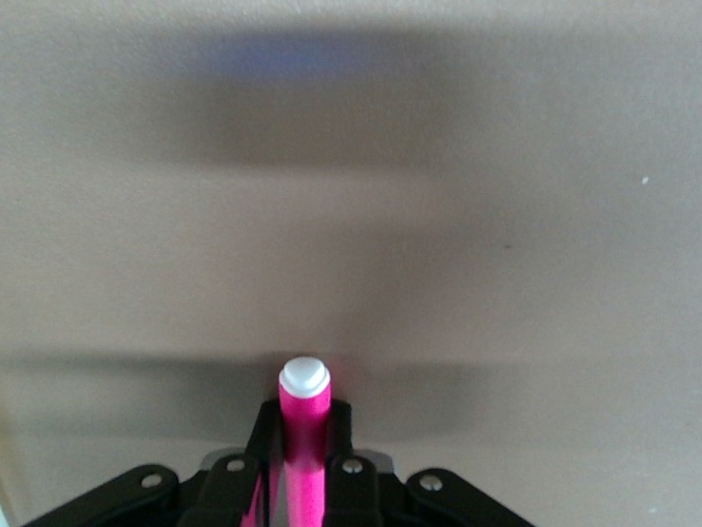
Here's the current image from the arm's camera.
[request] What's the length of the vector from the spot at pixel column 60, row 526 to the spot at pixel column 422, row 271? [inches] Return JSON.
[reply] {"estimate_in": 4.1}
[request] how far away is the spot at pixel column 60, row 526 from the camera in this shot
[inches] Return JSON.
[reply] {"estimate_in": 3.7}
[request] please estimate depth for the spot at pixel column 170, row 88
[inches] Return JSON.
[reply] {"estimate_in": 4.5}
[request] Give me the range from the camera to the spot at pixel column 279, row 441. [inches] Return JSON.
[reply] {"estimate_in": 5.8}
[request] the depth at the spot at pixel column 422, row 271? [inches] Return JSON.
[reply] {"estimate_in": 5.4}
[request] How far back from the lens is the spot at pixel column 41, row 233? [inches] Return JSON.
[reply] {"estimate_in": 5.0}
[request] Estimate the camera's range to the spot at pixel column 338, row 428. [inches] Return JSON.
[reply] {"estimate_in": 5.6}
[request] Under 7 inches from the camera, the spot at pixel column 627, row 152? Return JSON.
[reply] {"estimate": true}
